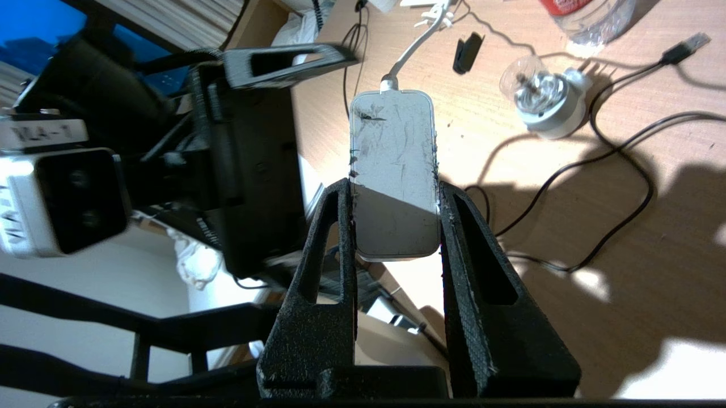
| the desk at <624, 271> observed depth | 30cm |
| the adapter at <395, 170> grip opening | 3cm |
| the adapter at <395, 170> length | 5cm |
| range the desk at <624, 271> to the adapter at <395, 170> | 29cm |
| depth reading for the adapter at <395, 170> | 11cm |
